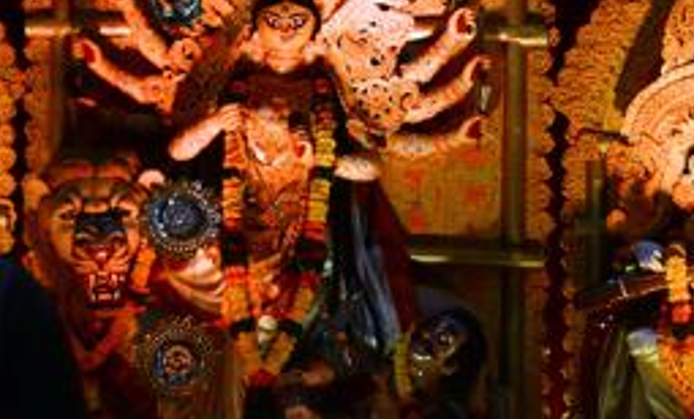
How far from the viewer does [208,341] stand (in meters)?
7.00

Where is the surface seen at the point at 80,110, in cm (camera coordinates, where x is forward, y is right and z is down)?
(734, -88, -33)

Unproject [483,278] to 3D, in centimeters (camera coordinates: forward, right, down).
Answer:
(731, 44, 23)

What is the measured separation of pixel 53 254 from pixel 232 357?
26.7 inches

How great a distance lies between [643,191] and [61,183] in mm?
1889

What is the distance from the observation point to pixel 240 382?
23.0 ft

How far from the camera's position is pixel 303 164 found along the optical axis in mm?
7076

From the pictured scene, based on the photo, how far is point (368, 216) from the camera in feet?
23.5

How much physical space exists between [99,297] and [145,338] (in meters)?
0.22

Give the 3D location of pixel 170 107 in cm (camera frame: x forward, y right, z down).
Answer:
(729, -58, -33)

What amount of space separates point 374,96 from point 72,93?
3.29 ft

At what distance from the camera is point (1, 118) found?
7.32m

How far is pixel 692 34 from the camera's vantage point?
7251mm

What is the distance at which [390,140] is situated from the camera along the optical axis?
7238mm

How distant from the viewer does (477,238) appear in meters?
7.31

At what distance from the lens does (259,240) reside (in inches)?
278

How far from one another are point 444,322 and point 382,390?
0.29m

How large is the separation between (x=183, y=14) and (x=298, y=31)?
0.41 m
